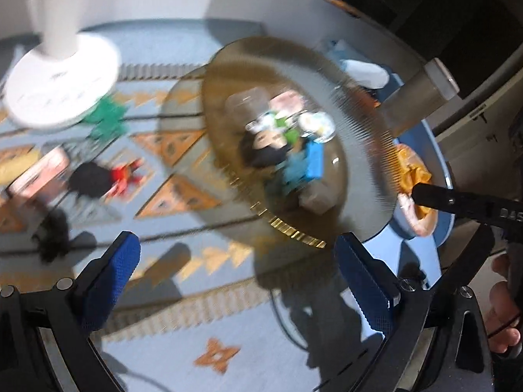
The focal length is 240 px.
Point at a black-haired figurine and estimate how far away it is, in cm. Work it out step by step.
Pixel: (264, 149)
Edge pixels: (241, 152), (289, 144)
Size in pixels = sqrt((289 - 241)^2 + (152 - 144)^2) = 49 px
True size: about 5.4 cm
Distance from the camera = focal length * true size / size in pixels = 240 * 5.4 / 49 = 26.4 cm
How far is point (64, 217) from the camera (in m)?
0.175
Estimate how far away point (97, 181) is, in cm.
18.3
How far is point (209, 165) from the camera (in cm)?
25.3
